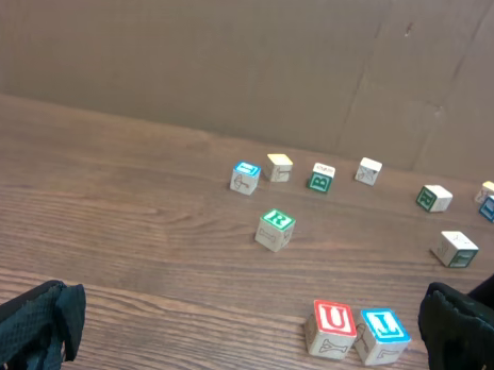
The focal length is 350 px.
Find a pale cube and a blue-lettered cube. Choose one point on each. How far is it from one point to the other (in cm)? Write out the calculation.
Pale cube: pixel (456, 251), depth: about 38.8 cm
Blue-lettered cube: pixel (245, 171), depth: about 45.0 cm
Gap in the image plane: about 25.5 cm
Depth gap = 45.0 - 38.8 = 6.2 cm
Distance = sqrt(gap in the image plane^2 + depth gap^2) = sqrt(25.5^2 + 6.2^2) = 26.2 cm
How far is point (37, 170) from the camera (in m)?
0.42
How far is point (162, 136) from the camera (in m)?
0.57
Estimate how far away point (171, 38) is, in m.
0.56
